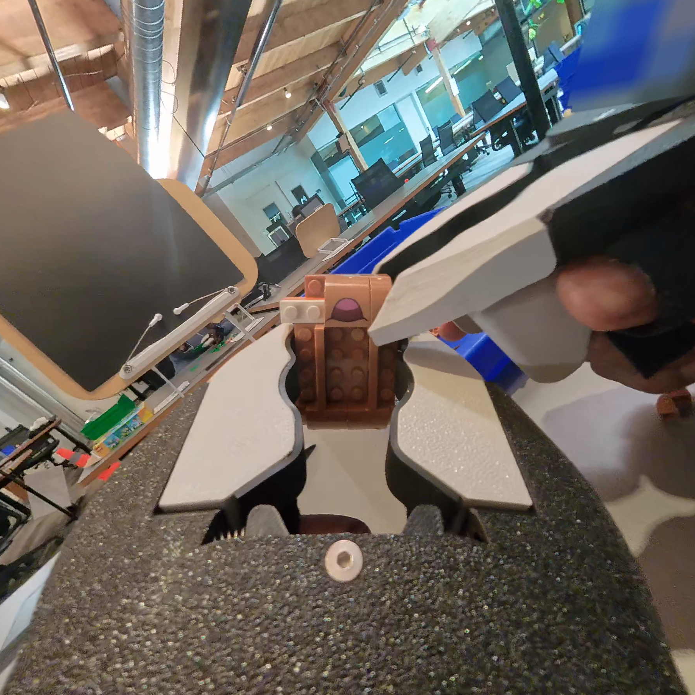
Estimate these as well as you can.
From the lens, the point at (382, 240) is about 49.3 cm away.
The distance between the lens and the point at (163, 365) is 201.3 cm.
The camera sees the point at (403, 187) at a depth of 293.1 cm.
The point at (608, 260) has a depth from the camera of 8.3 cm.
The real-world distance between the point at (163, 365) and the point at (575, 244) is approximately 230.4 cm.
Straight-line distance, the point at (608, 260) to the point at (584, 259): 0.5 cm.
